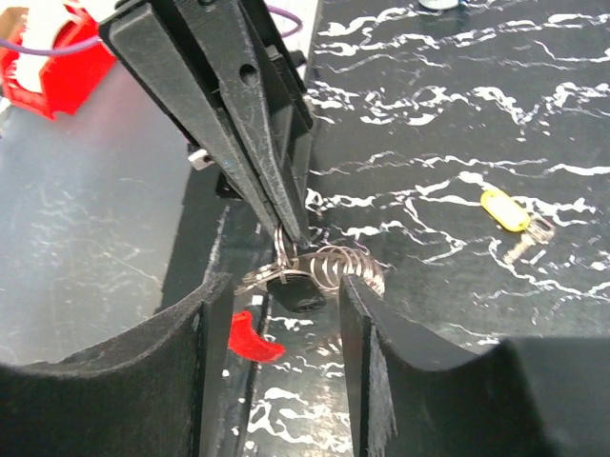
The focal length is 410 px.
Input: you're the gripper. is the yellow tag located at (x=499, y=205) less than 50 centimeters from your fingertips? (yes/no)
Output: Yes
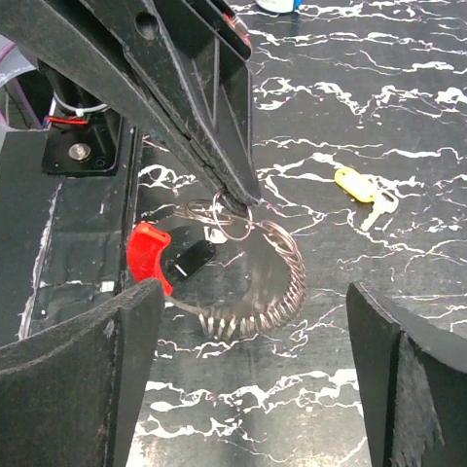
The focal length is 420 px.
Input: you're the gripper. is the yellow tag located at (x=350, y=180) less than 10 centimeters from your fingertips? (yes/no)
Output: No
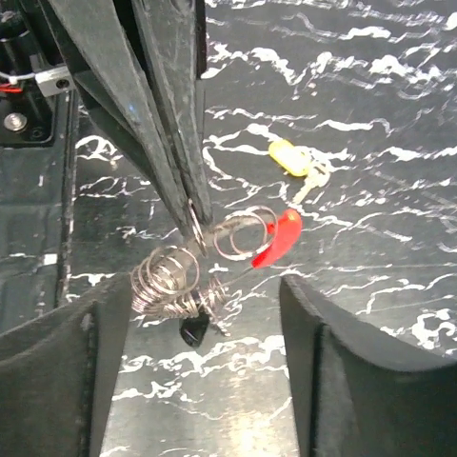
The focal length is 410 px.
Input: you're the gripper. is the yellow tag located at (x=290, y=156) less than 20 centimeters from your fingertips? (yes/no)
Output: No
